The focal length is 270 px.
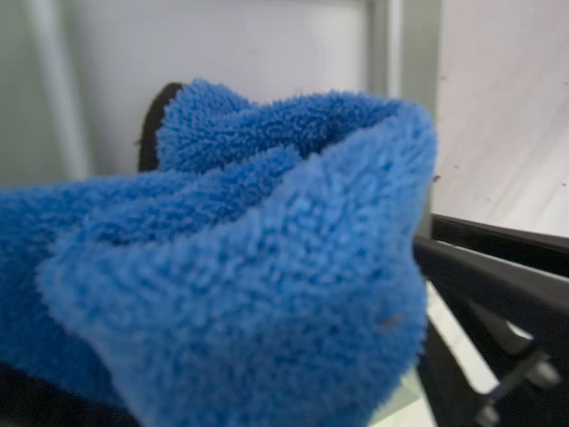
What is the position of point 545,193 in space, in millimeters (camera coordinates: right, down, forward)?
(165, -12, 173)

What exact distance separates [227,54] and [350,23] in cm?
4.8

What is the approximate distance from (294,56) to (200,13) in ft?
0.105

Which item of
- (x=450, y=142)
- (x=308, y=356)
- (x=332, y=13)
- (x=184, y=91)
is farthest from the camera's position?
(x=450, y=142)

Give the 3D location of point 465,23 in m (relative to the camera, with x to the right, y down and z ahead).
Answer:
(0.082, -0.080, 0.124)

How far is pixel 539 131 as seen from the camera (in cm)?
16.0

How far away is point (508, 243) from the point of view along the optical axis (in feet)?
0.320

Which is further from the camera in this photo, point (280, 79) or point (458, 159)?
point (458, 159)

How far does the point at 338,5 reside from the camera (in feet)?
0.319

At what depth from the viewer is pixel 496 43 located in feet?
0.442

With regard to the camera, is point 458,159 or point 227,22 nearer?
point 227,22

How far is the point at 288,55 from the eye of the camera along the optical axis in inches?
3.70

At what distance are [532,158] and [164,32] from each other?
0.656ft

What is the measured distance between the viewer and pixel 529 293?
2.60 inches

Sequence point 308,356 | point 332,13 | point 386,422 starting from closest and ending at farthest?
point 308,356 < point 332,13 < point 386,422

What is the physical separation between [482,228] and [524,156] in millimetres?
91

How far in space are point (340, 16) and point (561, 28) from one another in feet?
0.470

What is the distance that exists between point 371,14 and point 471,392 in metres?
0.126

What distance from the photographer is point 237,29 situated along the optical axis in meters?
0.086

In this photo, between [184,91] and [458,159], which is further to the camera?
[458,159]

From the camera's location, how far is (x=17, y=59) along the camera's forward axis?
6.8cm

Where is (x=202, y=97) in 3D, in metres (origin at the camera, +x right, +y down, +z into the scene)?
(-0.023, -0.031, 0.078)

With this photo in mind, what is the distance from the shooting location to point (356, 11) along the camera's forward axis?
0.328 feet
